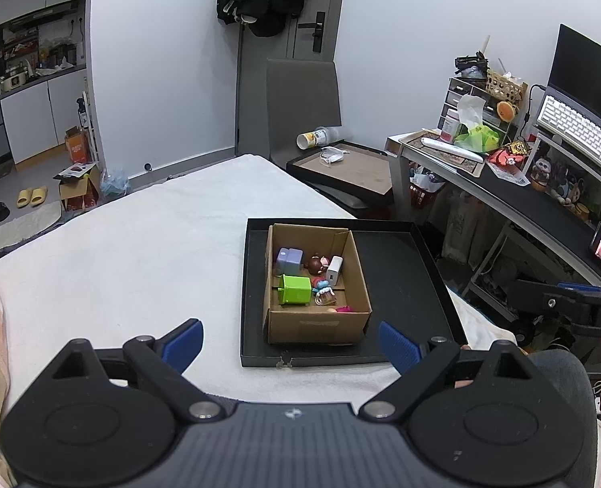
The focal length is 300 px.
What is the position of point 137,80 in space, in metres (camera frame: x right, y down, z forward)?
(-0.870, -0.895, 1.265)

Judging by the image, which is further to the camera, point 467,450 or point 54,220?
point 54,220

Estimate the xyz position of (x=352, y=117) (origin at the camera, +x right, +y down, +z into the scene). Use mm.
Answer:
(232, -560, 1225)

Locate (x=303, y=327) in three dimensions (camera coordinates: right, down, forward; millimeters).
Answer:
(5, 122, 429)

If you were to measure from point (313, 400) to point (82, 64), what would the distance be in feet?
9.392

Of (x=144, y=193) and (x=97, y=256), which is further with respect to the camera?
(x=144, y=193)

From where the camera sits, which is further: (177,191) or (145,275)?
(177,191)

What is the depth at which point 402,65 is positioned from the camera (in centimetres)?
94.8

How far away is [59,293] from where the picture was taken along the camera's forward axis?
18.58 inches

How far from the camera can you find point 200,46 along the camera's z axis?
138.5cm

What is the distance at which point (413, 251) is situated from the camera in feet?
2.238

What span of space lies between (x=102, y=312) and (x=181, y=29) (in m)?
1.563

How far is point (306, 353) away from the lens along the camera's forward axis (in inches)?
18.21

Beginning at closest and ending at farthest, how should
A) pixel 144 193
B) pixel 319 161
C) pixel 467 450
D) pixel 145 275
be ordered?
pixel 467 450
pixel 145 275
pixel 144 193
pixel 319 161

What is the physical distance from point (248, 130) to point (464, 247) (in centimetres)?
146.9

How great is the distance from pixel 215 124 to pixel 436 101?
4.512ft

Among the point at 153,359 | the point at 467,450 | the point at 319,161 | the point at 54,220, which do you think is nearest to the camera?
the point at 467,450

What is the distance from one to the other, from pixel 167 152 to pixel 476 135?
1.659 m

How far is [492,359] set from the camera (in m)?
0.075

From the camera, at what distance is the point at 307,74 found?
3.472ft

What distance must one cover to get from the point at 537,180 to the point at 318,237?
0.617m

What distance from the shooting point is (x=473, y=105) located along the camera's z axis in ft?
2.123

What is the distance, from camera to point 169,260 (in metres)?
0.587
